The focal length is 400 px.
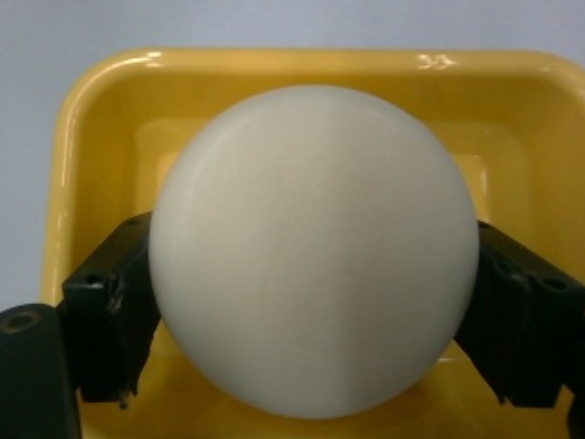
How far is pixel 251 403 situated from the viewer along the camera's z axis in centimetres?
6.7

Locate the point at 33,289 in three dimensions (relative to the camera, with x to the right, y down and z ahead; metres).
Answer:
(-0.079, 0.022, 0.115)

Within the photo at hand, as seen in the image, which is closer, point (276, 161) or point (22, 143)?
point (276, 161)

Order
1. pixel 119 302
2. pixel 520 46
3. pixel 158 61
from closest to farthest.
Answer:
pixel 119 302
pixel 158 61
pixel 520 46

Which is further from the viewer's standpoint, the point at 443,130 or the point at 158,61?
the point at 443,130

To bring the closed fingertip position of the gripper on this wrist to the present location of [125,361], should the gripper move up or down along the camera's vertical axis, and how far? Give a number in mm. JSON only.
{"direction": "down", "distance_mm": 17}

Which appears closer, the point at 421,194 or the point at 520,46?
the point at 421,194

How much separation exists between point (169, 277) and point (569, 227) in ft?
0.303

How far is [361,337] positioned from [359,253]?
1.4 cm

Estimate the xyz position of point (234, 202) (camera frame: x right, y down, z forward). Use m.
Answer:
(-0.010, -0.003, 0.065)

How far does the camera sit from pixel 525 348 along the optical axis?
0.210 ft

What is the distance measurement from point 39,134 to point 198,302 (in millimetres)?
97

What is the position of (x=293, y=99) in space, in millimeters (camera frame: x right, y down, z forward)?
(0, -21, 70)

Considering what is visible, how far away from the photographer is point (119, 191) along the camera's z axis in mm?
103

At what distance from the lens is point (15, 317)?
5.8cm

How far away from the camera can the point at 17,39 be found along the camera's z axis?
0.126 m

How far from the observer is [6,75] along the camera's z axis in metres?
0.124

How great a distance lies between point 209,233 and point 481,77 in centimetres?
7.5

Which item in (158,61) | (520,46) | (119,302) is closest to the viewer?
(119,302)

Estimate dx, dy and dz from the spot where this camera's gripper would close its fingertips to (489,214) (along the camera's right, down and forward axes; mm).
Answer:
(55, -8, 3)

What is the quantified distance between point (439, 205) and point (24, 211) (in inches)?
4.71

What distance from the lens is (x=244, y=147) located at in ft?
0.219

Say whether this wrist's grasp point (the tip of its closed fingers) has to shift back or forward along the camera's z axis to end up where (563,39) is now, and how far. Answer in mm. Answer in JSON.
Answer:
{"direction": "forward", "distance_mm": 27}

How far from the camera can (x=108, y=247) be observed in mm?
71

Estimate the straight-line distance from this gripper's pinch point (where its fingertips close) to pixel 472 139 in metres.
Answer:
0.058

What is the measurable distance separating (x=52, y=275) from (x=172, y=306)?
3.7cm

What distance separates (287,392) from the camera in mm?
66
